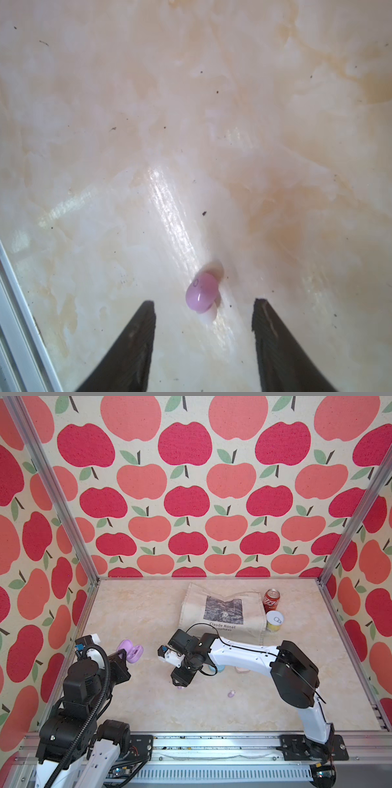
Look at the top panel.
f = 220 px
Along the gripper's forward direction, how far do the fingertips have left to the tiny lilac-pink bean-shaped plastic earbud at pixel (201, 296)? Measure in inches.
Roughly 0.9 inches ahead of the tips.
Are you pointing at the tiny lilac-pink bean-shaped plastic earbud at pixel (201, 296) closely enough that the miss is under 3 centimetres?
Yes.
